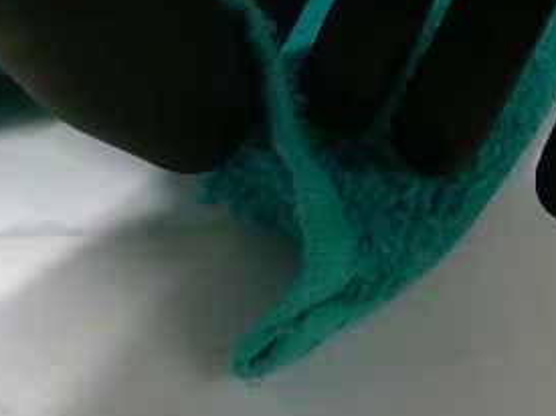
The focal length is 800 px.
<question>How much distance separates the camera from the spot at (144, 346)?</question>
<answer>11.0 cm.</answer>
<question>depth check: the spot at (542, 229) beyond the spot at (318, 396)?</question>
<answer>Yes.</answer>
<question>How far is the spot at (427, 303) from where the picture was taken?</question>
<answer>12.7 cm.</answer>
<question>Estimate how far from the lens the spot at (132, 354) is.</question>
<answer>10.9 cm.</answer>
